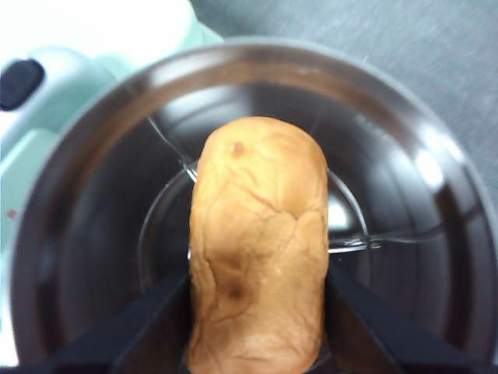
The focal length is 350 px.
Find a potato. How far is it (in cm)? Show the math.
Pixel: (257, 249)
Endpoints: (189, 244), (328, 247)
Span in pixels = √((328 - 189)² + (247 - 244)²) = 139 px
Physical span ≈ 4.3 cm
Distance from the camera = focal length × physical span / span in pixels = 350 × 4.3 / 139 = 10.8 cm
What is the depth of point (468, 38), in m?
0.27
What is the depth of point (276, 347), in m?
0.10
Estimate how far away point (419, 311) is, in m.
0.13
